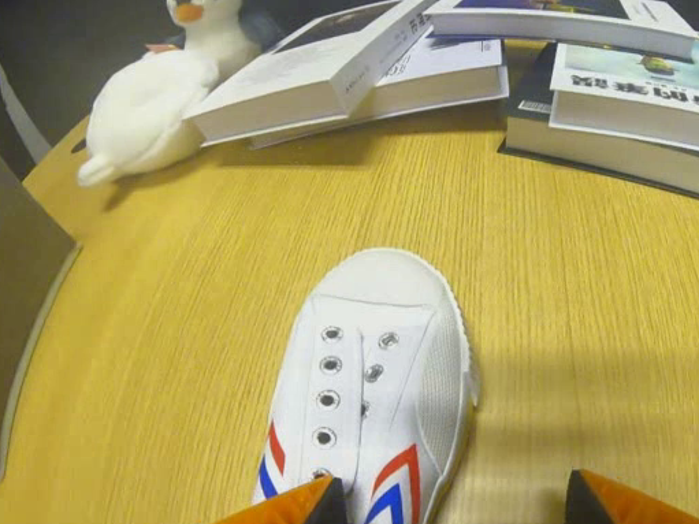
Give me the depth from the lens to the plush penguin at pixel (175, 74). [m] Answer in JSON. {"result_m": 0.39}
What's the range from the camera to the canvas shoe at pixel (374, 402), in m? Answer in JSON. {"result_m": 0.17}
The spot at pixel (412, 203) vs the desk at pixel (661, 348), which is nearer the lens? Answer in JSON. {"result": "desk at pixel (661, 348)"}
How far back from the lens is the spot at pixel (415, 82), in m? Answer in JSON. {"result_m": 0.32}
